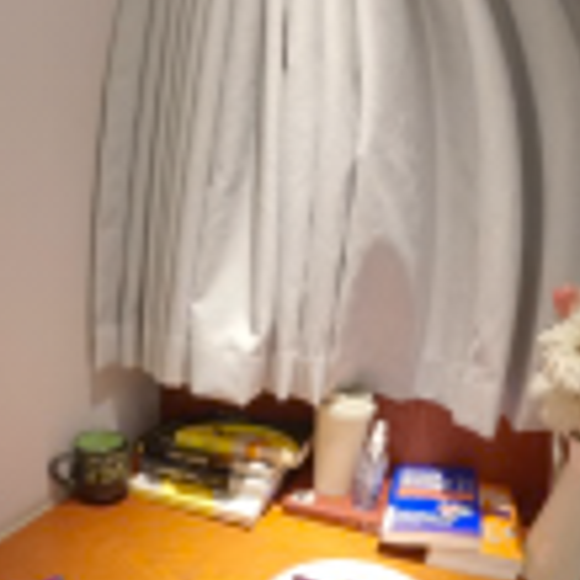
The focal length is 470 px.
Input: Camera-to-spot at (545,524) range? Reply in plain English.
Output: The camera sees the spot at (545,524) at a depth of 50.9 centimetres.
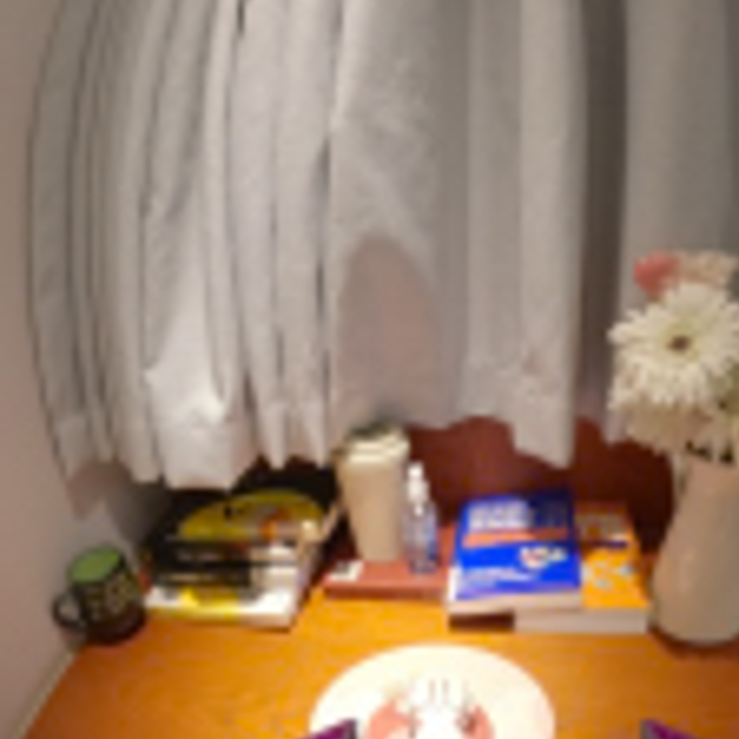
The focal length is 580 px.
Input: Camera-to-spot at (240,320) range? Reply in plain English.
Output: The camera sees the spot at (240,320) at a depth of 56.4 centimetres.
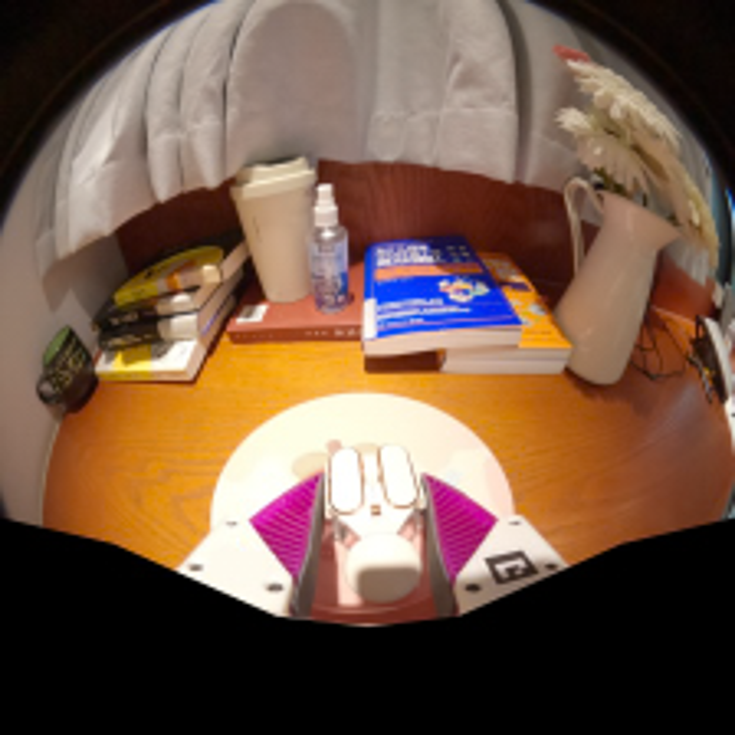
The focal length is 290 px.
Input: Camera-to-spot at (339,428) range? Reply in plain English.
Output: The camera sees the spot at (339,428) at a depth of 23.4 centimetres.
